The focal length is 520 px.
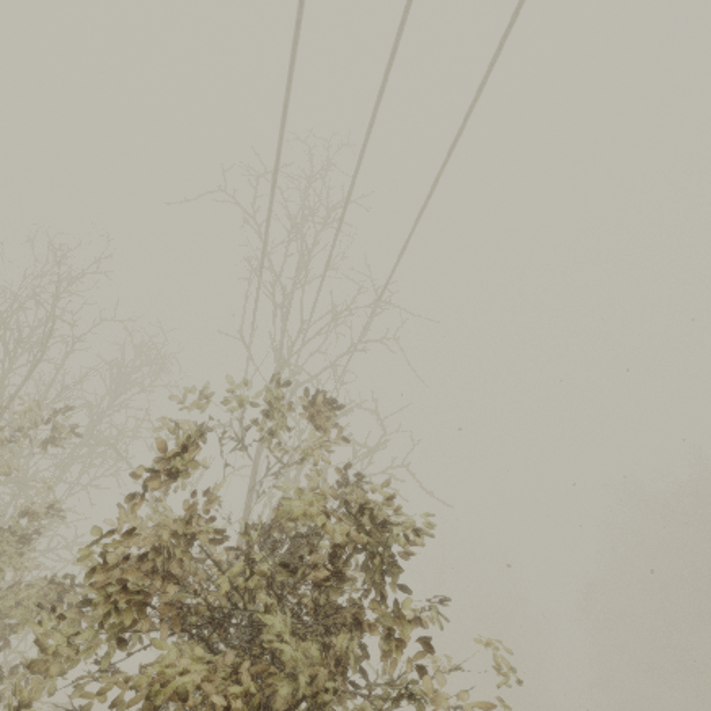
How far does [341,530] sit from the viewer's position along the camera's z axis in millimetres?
2765

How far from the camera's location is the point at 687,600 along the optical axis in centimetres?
2754

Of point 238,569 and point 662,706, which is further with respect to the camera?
point 662,706

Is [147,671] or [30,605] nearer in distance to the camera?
[147,671]

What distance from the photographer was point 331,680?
314 centimetres

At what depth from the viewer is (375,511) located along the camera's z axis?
136 inches

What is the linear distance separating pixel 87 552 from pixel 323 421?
2.47 metres

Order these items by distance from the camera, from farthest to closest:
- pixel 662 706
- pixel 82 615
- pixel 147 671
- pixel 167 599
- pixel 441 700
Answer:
pixel 662 706 > pixel 82 615 > pixel 167 599 > pixel 147 671 > pixel 441 700

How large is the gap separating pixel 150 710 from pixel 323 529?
1.10 m

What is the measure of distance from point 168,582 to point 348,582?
1074 mm

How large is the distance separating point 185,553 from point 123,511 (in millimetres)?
460

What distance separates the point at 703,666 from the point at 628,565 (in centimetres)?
951

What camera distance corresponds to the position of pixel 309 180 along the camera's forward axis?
13215 mm

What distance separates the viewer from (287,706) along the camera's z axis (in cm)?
336

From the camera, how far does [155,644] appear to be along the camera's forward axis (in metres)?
2.73

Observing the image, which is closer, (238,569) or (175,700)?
(175,700)

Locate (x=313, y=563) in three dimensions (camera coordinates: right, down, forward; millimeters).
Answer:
(-229, 1239, 3139)

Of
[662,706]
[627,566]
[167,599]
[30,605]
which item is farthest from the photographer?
[627,566]

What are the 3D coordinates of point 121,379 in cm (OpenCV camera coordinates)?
(-610, 66, 1445)
